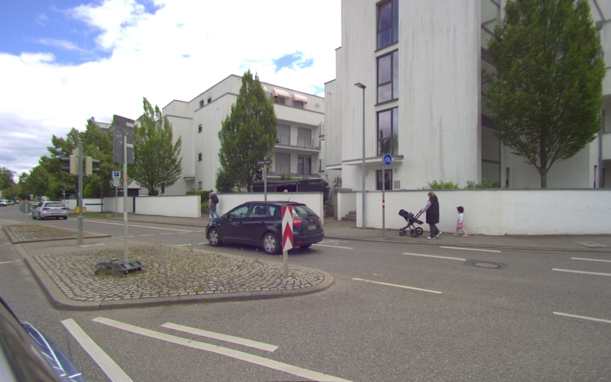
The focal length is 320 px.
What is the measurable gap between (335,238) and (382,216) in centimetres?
608

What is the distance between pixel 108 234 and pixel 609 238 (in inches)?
744

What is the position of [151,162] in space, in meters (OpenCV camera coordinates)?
(-13.34, -2.36, 28.34)

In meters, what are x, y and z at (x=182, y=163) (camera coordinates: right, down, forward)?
(-13.48, -2.87, 36.09)

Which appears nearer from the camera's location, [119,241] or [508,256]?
[508,256]

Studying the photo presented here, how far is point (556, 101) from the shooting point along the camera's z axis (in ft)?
36.2

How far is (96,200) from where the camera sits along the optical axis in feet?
142

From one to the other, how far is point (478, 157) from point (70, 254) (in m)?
14.3

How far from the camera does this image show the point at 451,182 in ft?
44.9

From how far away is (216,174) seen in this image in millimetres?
29163

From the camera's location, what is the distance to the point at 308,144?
3457 cm

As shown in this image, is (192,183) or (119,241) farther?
(192,183)

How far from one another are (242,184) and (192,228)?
6893mm

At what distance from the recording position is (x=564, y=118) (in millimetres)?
10988

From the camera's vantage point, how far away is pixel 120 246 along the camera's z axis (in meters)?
9.94

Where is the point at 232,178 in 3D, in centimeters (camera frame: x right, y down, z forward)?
(-497, -82, 2323)

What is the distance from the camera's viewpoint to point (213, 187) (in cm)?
2985

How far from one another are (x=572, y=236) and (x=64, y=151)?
3808 cm

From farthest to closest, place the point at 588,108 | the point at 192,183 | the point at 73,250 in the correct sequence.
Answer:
1. the point at 192,183
2. the point at 588,108
3. the point at 73,250

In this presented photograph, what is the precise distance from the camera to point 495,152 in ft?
52.2

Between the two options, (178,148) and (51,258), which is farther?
(178,148)

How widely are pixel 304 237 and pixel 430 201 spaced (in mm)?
5278

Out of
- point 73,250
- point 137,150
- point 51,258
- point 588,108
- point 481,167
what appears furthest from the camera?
point 137,150
